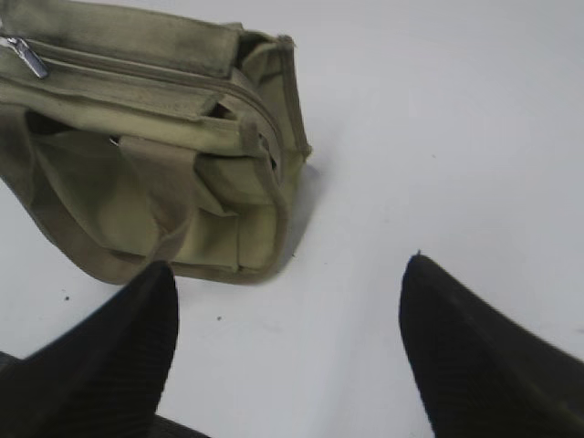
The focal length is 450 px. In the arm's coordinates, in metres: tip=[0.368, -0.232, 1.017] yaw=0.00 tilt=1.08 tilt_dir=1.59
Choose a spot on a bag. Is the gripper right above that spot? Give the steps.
Bag: at (152, 137)
Spot straight below the gripper: below the picture
Offset right in the picture ≈ -0.081 m
Offset up in the picture ≈ 0.141 m
Picture right, in the arm's axes = (cos(yaw), sin(yaw)) = (cos(0.00), sin(0.00)) = (1.000, 0.000)
Picture up, in the arm's axes = (-sin(yaw), cos(yaw)) = (0.000, 1.000)
Move = offset right · picture right + offset up · picture up = -0.081 · (1.000, 0.000) + 0.141 · (0.000, 1.000) = (-0.081, 0.141) m
Target = tip + move = (0.368, -0.232) + (-0.081, 0.141) = (0.287, -0.091) m
Distance to move = √((-0.081)² + 0.141²) = 0.163 m
Lined up (within 0.02 m)? 0.163 ≥ 0.02, so no
